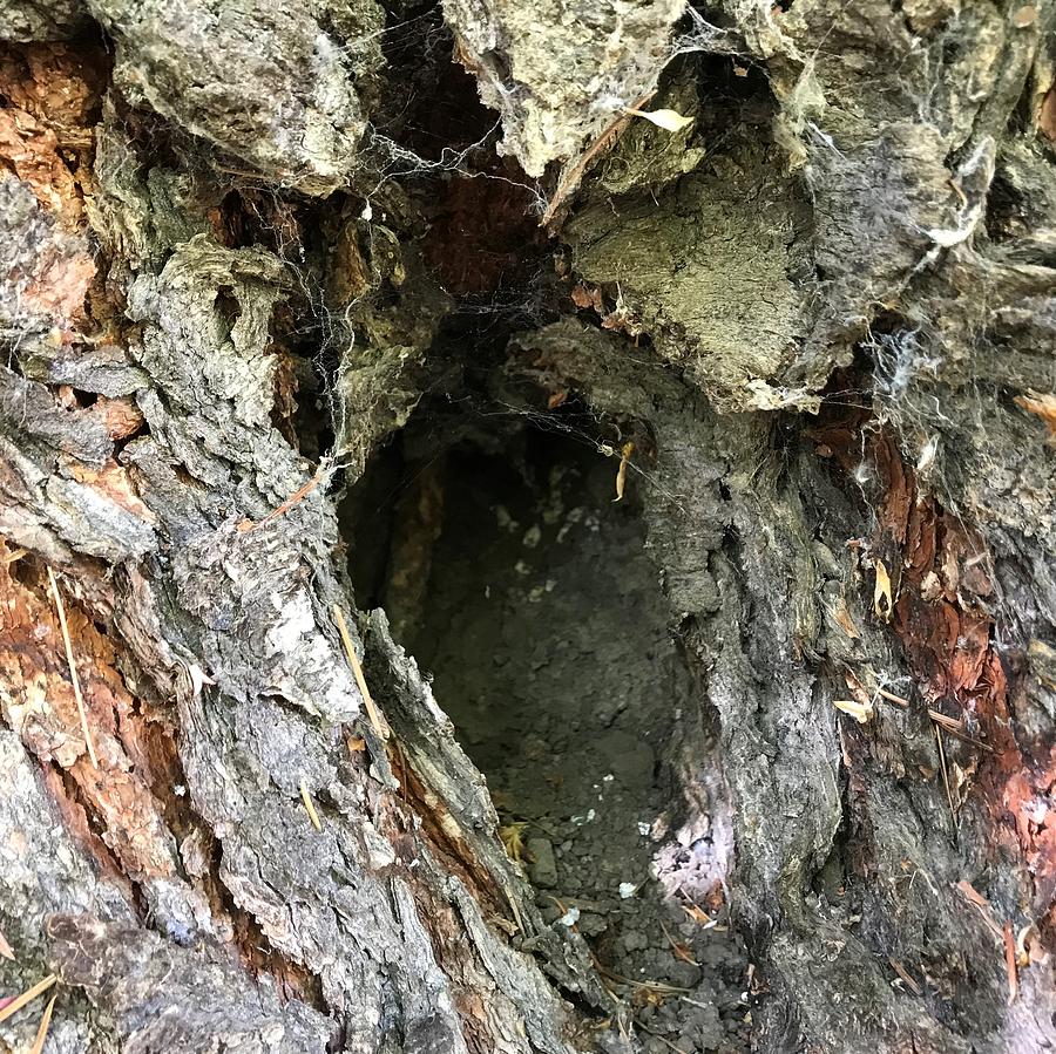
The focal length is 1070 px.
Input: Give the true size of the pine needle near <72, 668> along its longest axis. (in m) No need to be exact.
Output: 0.04 m
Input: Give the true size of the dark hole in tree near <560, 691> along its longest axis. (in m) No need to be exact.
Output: 0.23 m
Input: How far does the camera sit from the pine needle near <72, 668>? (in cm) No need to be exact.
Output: 23 cm
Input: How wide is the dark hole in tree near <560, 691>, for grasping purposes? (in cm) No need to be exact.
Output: 7 cm
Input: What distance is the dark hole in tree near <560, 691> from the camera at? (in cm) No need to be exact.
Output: 34 cm
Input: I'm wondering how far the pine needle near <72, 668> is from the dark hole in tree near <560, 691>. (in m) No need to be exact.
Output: 0.15 m
